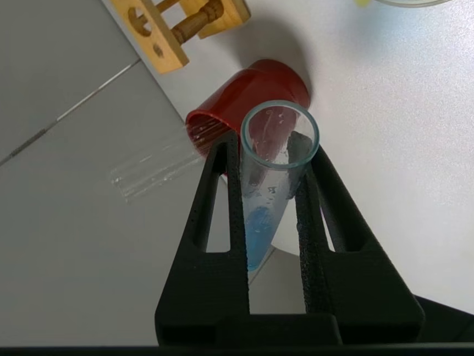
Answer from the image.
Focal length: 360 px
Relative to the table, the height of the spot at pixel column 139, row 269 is 0.185 meters.
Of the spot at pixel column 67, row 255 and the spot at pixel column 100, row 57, the spot at pixel column 67, row 255 is higher.
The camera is 0.226 meters above the table.
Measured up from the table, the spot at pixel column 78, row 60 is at 0.070 meters.
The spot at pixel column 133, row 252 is 0.175 meters above the table.
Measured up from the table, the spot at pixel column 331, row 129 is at 0.000 meters.
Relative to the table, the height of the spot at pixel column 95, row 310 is 0.258 meters.
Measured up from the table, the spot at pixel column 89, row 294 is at 0.248 meters.
